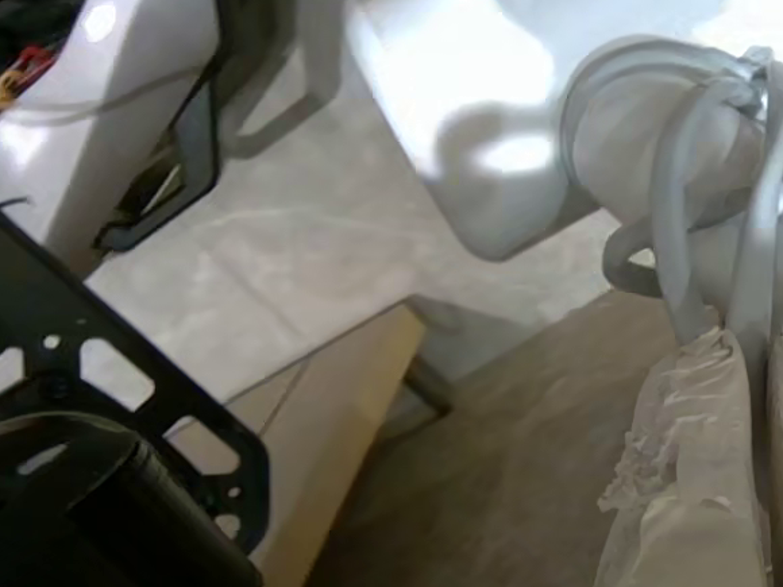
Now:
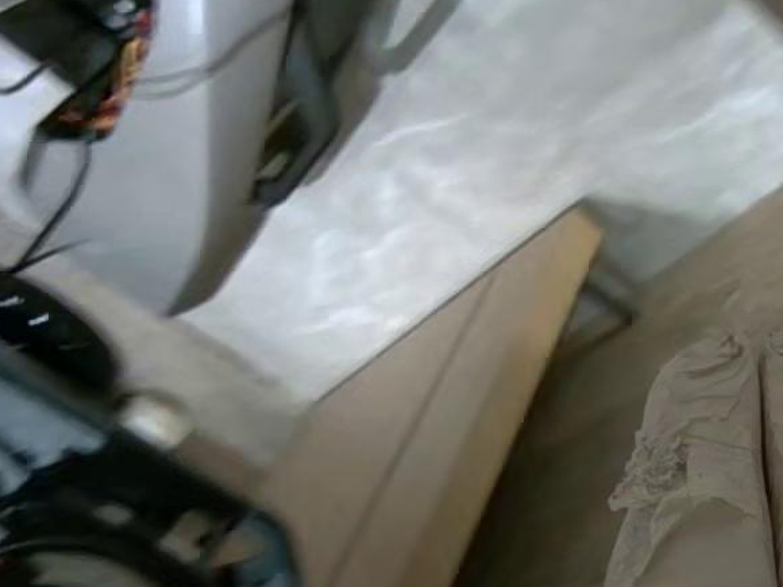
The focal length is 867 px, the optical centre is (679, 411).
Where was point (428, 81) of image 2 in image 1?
[274, 171]
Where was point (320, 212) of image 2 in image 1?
[121, 288]
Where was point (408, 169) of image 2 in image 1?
[231, 253]
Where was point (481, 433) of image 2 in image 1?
[315, 488]
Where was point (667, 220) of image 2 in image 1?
[488, 323]
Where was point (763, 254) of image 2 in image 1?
[584, 348]
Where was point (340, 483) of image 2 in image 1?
hidden
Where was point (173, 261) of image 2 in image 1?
out of view
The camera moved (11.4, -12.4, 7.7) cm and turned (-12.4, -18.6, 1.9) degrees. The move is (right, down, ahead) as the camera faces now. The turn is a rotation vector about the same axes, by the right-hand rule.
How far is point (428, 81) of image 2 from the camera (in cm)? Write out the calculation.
Same point in image 1: (274, 171)
Lens distortion: small
With the camera's turn undone = (274, 171) rotated by (12.4, 18.6, -1.9) degrees = (553, -5)
Parallax in x = 553 − 428 = 125 px
Pixels from centre = 553 − 679 = -126 px
Depth = (focal length × move right − pixels from centre × move ahead) / parallax = (867 × 11.4 − (-126) × 7.7) / 125 = (9883.8 − (-970.2)) / 125 = 10854 / 125 = 86.8 cm
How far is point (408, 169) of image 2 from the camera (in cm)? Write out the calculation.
Same point in image 1: (231, 253)
Lens distortion: small
With the camera's turn undone = (231, 253) rotated by (12.4, 18.6, -1.9) degrees = (523, 85)
Parallax in x = 523 − 408 = 115 px
Pixels from centre = 523 − 679 = -156 px
Depth = (focal length × move right − pixels from centre × move ahead) / parallax = (867 × 11.4 − (-156) × 7.7) / 115 = (9883.8 − (-1201.2)) / 115 = 11085 / 115 = 96.4 cm
